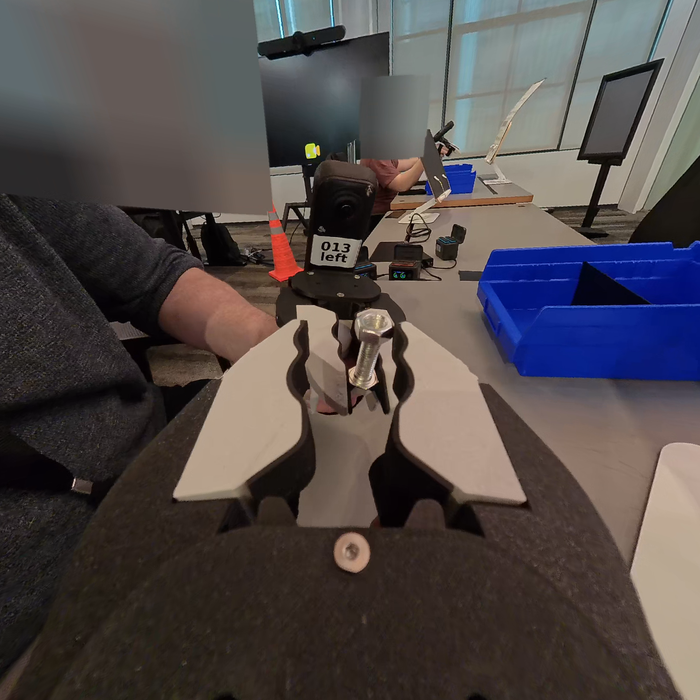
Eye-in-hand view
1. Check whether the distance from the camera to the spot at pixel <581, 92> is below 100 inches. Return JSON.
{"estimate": false}
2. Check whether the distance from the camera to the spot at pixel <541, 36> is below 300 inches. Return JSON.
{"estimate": true}
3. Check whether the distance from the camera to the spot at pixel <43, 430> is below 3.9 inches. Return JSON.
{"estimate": false}
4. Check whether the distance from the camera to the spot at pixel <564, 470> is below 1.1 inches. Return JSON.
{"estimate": false}
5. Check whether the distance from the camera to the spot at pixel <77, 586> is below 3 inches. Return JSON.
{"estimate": true}
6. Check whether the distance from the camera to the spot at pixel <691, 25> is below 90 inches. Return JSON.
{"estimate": false}
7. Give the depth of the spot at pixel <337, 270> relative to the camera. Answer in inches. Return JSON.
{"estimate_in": 10.3}
